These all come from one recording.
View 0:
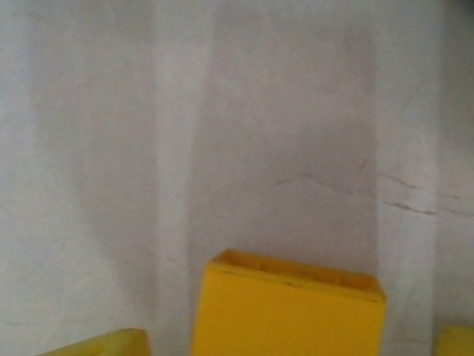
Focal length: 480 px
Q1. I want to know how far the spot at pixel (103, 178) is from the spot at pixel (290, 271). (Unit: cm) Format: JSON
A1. {"answer_cm": 4}

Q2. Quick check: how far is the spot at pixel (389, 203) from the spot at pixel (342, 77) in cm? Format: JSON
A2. {"answer_cm": 3}

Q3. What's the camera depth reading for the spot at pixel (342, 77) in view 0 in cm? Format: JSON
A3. {"answer_cm": 9}

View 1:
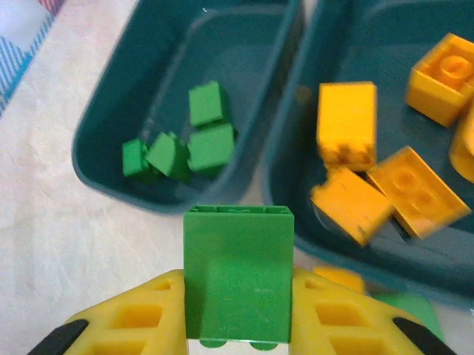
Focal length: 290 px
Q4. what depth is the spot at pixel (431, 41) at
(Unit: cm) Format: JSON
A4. {"answer_cm": 22}

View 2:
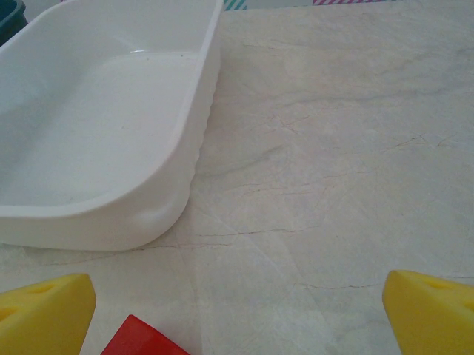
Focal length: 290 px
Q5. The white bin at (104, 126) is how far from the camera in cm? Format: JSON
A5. {"answer_cm": 25}

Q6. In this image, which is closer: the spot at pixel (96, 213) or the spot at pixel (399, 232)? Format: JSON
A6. {"answer": "spot at pixel (96, 213)"}

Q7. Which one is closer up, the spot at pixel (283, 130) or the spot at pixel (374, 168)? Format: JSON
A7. {"answer": "spot at pixel (374, 168)"}

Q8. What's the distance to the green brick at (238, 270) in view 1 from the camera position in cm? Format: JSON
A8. {"answer_cm": 8}

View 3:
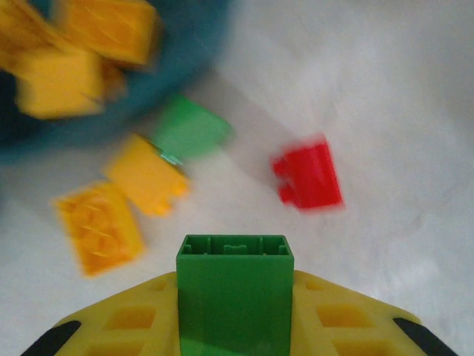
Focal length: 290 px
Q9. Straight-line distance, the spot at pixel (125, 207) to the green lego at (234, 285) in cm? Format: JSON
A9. {"answer_cm": 11}

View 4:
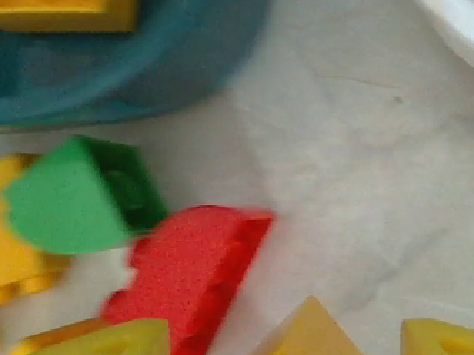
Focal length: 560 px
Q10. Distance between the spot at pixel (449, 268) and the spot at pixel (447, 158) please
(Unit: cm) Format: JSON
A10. {"answer_cm": 3}

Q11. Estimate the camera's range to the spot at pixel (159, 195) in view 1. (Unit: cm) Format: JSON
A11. {"answer_cm": 28}

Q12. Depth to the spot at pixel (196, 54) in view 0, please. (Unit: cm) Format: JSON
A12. {"answer_cm": 10}

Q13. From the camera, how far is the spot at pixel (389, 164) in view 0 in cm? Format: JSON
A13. {"answer_cm": 9}

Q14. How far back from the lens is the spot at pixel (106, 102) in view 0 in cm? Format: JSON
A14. {"answer_cm": 10}

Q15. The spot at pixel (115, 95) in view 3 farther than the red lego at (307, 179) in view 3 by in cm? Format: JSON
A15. {"answer_cm": 4}

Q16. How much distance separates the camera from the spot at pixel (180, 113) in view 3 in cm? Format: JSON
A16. {"answer_cm": 15}

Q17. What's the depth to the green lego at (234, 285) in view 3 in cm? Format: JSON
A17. {"answer_cm": 7}

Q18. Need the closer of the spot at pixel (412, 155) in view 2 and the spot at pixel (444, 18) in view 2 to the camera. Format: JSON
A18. {"answer": "spot at pixel (412, 155) in view 2"}

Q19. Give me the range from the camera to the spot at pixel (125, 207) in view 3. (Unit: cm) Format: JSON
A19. {"answer_cm": 17}

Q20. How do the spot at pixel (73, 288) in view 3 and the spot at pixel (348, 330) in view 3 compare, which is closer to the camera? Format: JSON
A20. {"answer": "spot at pixel (348, 330) in view 3"}

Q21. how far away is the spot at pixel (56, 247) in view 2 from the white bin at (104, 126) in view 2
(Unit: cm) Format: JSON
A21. {"answer_cm": 12}

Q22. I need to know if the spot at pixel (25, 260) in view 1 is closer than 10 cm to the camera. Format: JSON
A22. {"answer": false}

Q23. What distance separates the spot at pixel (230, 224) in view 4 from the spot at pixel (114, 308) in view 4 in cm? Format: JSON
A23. {"answer_cm": 4}

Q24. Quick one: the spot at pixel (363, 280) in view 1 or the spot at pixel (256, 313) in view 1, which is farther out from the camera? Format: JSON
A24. {"answer": "spot at pixel (363, 280) in view 1"}

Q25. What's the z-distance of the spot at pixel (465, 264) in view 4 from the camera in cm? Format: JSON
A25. {"answer_cm": 15}

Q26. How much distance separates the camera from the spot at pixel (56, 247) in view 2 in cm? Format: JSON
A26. {"answer_cm": 17}

